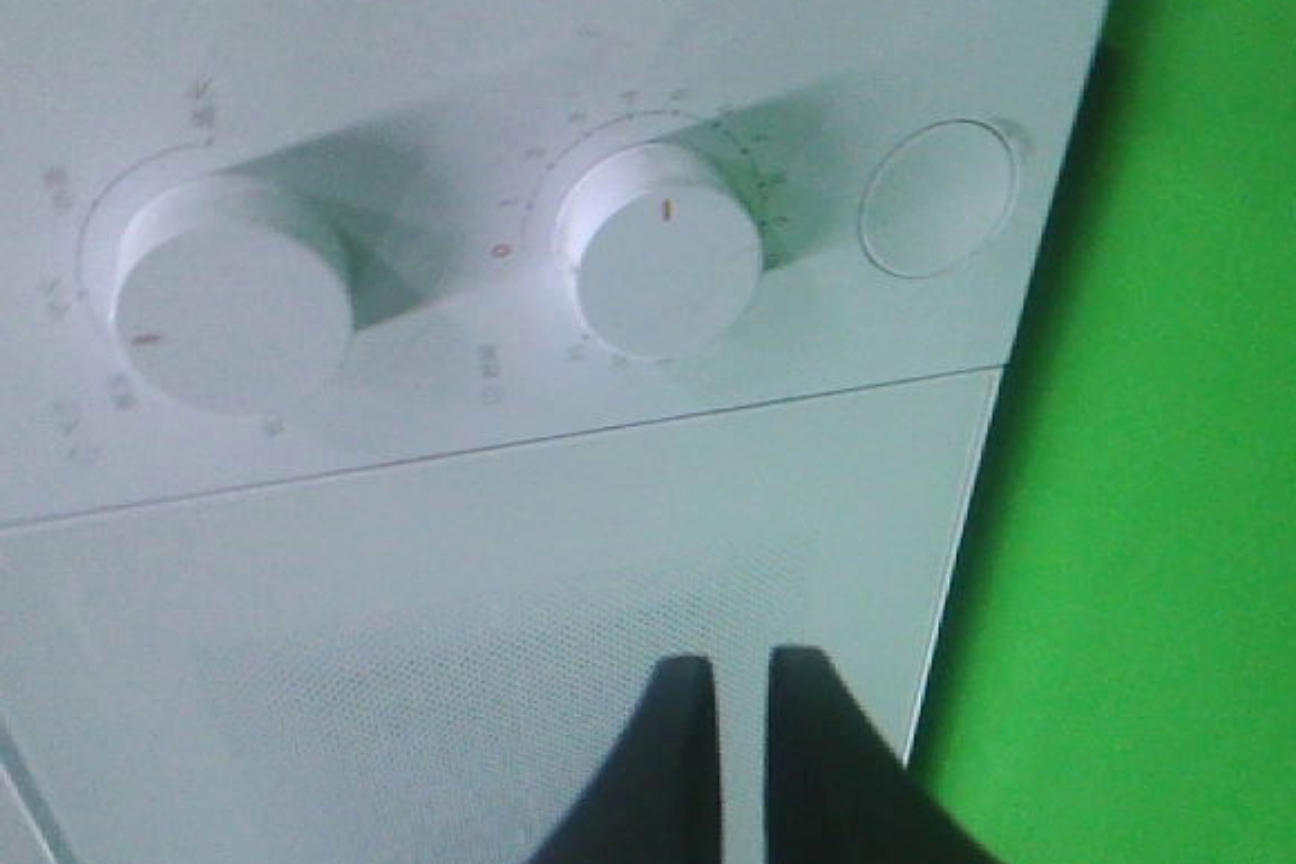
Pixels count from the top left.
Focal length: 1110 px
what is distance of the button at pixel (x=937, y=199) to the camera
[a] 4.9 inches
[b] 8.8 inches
[b]
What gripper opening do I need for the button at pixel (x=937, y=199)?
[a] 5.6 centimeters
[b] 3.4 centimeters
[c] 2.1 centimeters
[b]
